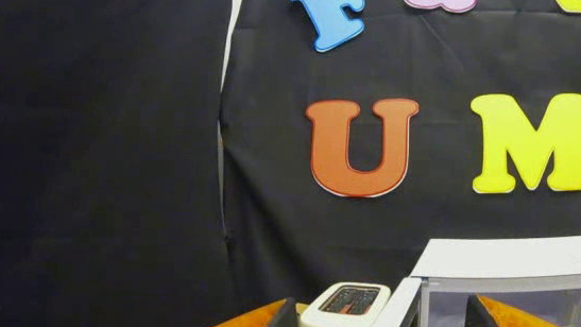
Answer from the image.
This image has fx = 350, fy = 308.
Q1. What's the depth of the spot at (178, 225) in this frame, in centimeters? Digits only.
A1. 95.0

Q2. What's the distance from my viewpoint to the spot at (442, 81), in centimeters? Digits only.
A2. 83.0

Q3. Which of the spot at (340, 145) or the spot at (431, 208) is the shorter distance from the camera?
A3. spot at (431, 208)

